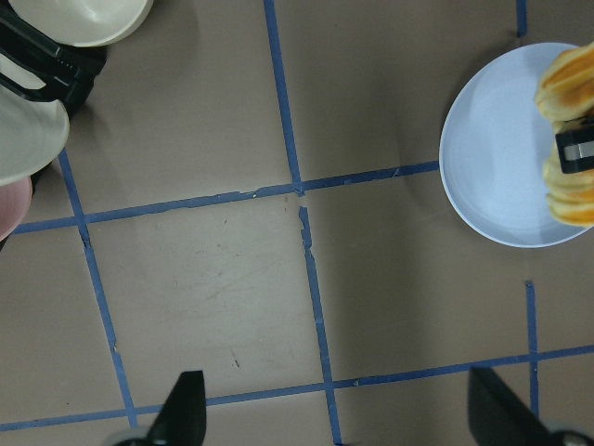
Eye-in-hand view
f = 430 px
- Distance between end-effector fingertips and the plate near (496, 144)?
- 37.3 centimetres
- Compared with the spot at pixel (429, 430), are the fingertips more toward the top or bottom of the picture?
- top
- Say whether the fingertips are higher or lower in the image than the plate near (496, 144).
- lower
